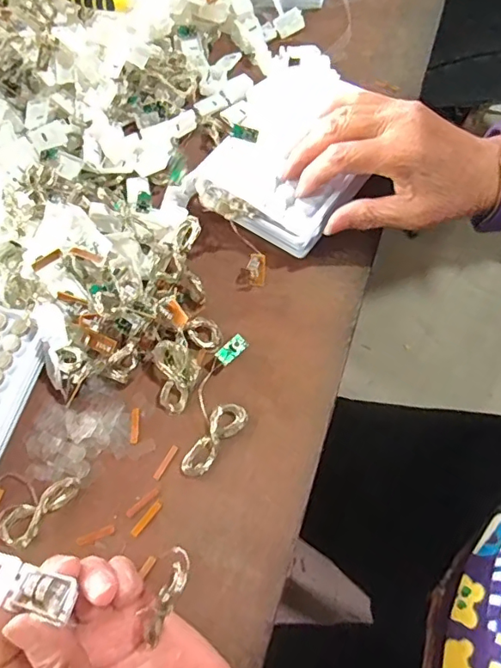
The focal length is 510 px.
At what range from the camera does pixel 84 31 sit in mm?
412

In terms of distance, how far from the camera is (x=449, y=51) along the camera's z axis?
705 millimetres

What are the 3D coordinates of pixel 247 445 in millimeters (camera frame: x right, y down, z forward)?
(-2, 65, 309)

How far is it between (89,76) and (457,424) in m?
0.475

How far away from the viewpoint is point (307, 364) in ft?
1.093

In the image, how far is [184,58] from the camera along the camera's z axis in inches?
17.56

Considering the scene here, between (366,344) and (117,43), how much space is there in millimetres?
804

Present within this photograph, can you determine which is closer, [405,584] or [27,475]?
[27,475]

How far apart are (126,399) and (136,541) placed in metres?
0.082

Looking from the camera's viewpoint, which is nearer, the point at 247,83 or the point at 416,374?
the point at 247,83

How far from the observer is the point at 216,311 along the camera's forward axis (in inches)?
13.70

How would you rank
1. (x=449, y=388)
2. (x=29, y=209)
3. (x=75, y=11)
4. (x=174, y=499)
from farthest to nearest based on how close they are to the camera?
(x=449, y=388)
(x=75, y=11)
(x=29, y=209)
(x=174, y=499)

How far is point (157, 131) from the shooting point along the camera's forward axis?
1.306 ft

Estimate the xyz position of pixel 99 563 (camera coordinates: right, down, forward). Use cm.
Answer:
(-6.9, 10.3, 23.6)

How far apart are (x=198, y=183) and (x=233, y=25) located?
8.28 inches

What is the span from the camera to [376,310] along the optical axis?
1111mm

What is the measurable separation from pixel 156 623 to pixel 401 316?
95.3 cm

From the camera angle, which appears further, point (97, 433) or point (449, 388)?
point (449, 388)

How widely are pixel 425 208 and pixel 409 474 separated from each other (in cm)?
29.7

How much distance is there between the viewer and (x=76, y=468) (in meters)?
0.306

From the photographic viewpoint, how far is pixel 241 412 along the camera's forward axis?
12.36 inches

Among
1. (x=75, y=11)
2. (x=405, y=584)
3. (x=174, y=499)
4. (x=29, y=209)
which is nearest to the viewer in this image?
(x=174, y=499)

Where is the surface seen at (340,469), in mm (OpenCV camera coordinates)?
(88, 133, 533)
